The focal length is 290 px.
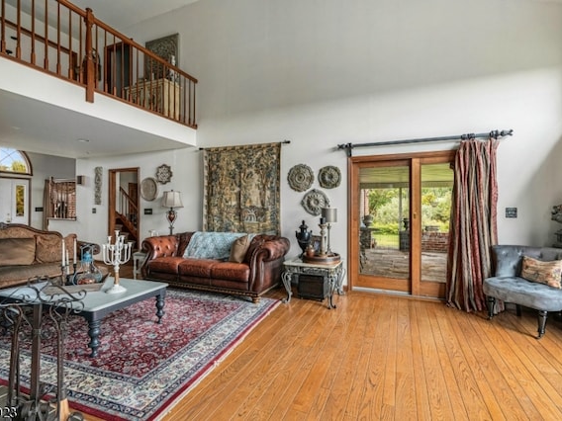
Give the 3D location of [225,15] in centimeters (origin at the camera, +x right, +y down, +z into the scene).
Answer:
(-103, -358, 539)

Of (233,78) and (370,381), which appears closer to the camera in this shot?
(370,381)

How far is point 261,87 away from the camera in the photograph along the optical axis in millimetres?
5092

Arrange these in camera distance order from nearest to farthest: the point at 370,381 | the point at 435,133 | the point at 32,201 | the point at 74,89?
the point at 370,381, the point at 74,89, the point at 435,133, the point at 32,201

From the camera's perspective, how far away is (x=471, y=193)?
3.71m

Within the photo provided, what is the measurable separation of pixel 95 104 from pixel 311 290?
367 cm

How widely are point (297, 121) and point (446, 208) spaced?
102 inches

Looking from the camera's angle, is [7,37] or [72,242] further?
[7,37]

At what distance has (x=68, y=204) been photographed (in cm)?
851

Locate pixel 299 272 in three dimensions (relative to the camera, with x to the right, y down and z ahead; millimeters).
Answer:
(248, 840, 3996)

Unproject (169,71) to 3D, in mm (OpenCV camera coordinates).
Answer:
(-2093, -2614, 5517)

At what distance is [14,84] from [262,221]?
11.4ft

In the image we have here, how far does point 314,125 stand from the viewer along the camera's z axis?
4.73 m

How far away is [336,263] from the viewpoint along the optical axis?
397 centimetres

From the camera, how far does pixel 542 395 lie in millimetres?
2014

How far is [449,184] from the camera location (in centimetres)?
403

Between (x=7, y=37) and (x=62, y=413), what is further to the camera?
(x=7, y=37)

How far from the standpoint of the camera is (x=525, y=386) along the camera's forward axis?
211cm

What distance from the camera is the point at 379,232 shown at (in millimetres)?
4459

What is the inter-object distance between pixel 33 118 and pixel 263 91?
328cm

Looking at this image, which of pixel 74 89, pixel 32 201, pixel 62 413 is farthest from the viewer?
pixel 32 201

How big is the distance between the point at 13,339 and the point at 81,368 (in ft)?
4.09

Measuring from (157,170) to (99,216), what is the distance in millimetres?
1898
